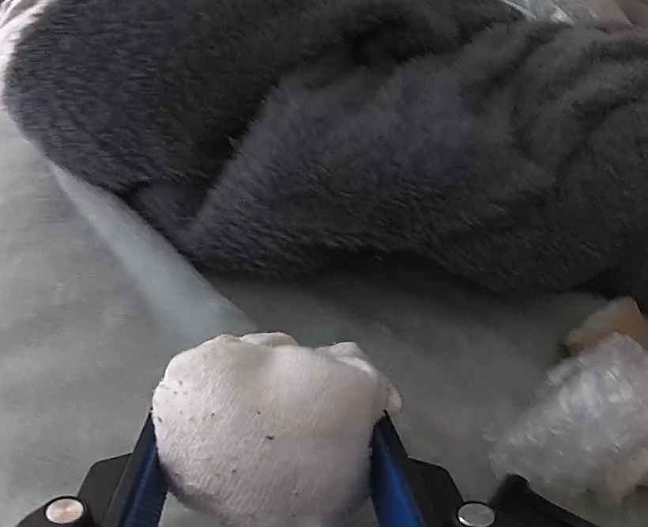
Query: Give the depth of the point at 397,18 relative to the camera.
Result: Estimated at 20.6 centimeters.
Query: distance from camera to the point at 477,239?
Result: Its depth is about 18.8 centimeters.
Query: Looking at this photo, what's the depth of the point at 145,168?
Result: The camera is 20.2 centimeters from the point at 145,168.
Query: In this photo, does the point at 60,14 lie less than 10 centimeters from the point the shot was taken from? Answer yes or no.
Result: No
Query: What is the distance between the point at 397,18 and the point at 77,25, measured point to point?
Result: 14.3 centimeters
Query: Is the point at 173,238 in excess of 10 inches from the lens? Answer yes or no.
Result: No
